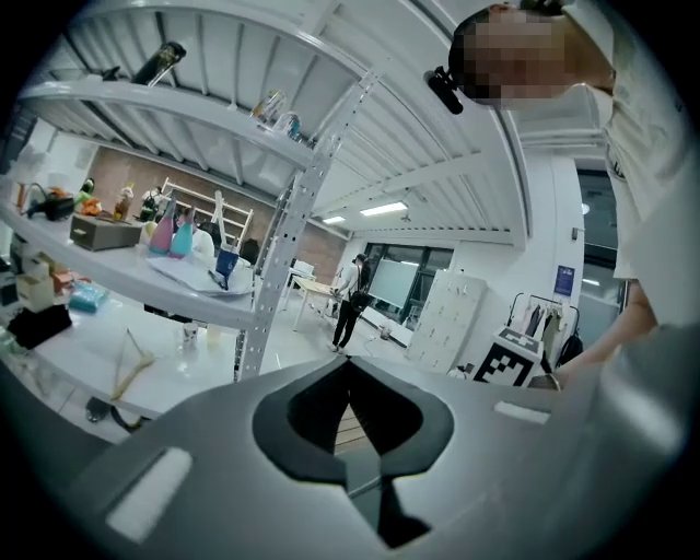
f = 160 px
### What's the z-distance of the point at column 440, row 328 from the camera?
105.1 inches

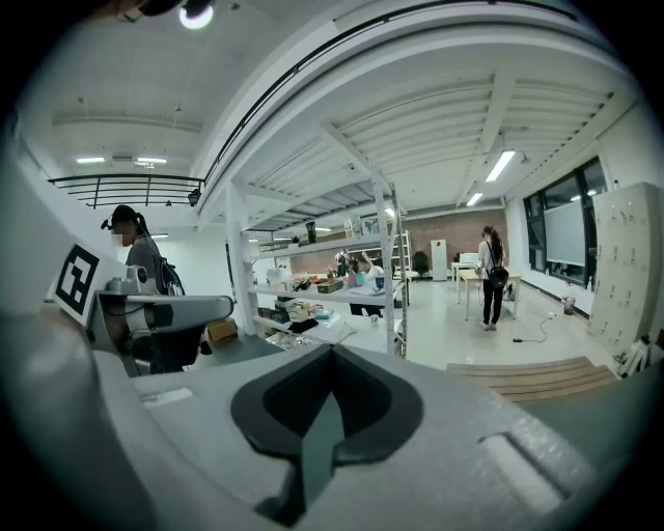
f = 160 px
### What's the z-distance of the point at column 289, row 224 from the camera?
84.2 inches

